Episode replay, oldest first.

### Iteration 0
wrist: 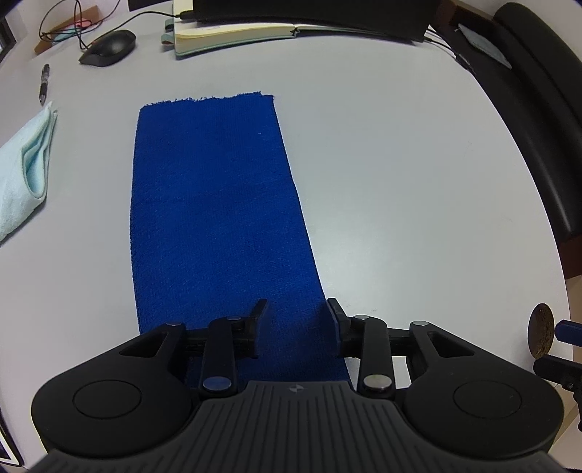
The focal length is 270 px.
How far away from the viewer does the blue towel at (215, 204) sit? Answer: Approx. 7.5 inches.
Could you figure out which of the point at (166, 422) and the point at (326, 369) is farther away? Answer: The point at (326, 369).
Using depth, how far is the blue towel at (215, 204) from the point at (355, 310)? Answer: Approx. 4.9 inches.
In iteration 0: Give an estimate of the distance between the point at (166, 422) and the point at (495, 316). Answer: Approx. 9.9 inches.
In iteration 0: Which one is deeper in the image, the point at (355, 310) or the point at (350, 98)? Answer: The point at (350, 98).

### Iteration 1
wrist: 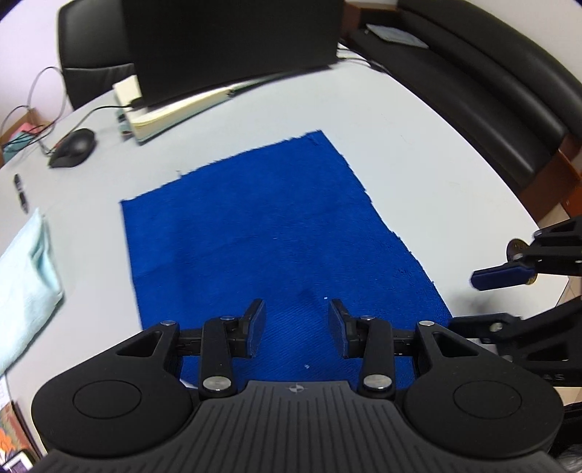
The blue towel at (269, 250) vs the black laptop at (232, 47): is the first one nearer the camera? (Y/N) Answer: Y.
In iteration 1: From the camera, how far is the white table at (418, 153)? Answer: Approx. 12.2 inches.
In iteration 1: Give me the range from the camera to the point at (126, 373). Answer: Approx. 2.3 inches.
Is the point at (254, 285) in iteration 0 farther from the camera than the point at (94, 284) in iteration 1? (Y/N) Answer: N.
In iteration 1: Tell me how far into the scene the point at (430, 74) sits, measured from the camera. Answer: Approx. 46.7 inches.
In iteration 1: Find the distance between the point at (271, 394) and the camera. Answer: Approx. 2.2 inches.
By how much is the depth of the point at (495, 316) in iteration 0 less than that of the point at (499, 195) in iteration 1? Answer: 3.9 inches.
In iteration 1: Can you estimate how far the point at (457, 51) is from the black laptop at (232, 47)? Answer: Approx. 69.6 inches.
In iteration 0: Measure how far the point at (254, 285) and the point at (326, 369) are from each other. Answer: Approx. 2.9 inches.
